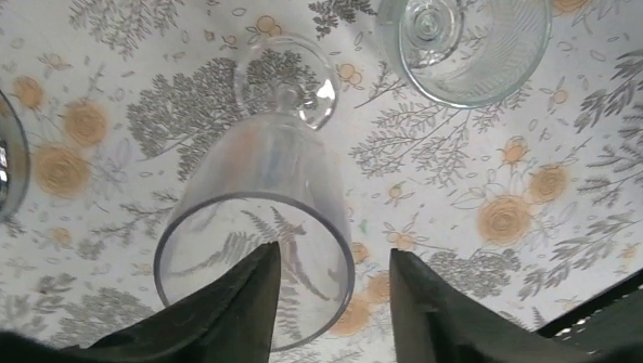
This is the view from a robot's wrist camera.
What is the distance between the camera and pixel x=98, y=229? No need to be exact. About 351 mm.
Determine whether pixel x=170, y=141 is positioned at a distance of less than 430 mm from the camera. Yes.
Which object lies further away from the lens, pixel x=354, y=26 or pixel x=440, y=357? Pixel x=354, y=26.
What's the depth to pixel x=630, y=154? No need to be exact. About 333 mm.
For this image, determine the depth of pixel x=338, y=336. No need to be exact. About 384 mm.
